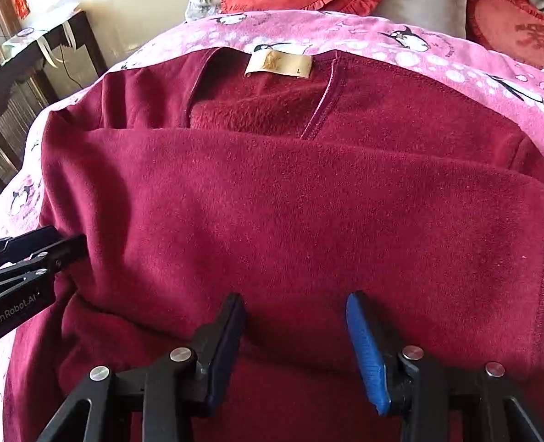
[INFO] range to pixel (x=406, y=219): 106 millimetres.
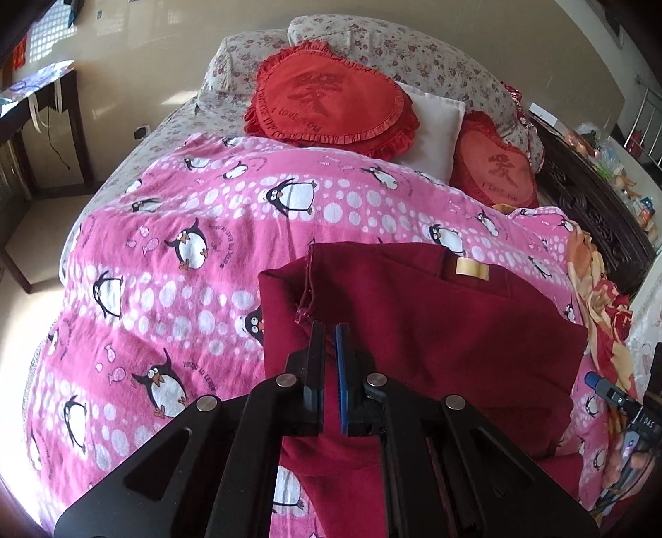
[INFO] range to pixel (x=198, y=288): 208 millimetres.
